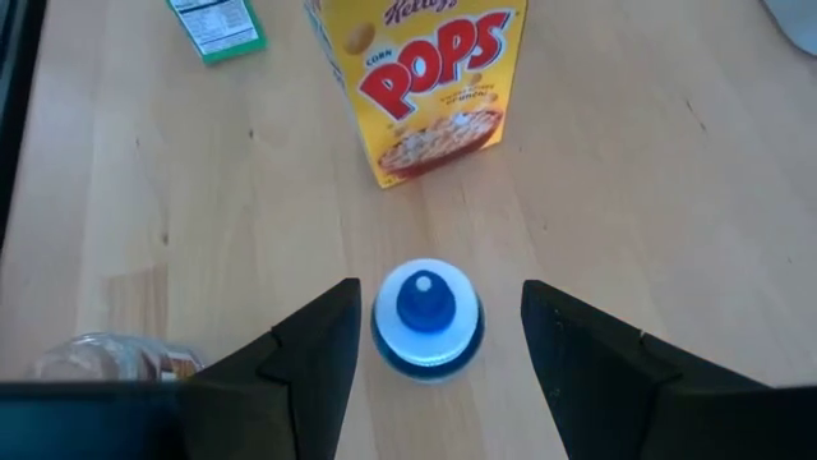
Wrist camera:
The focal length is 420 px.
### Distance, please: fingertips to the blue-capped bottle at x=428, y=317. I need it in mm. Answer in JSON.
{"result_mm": 9}

